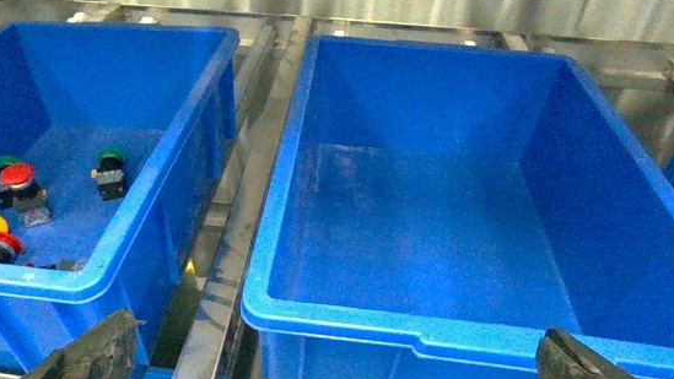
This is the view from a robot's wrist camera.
Q1. The crate at column 7, row 279 closer than 45 cm to the fingertips? True or false?
A1. true

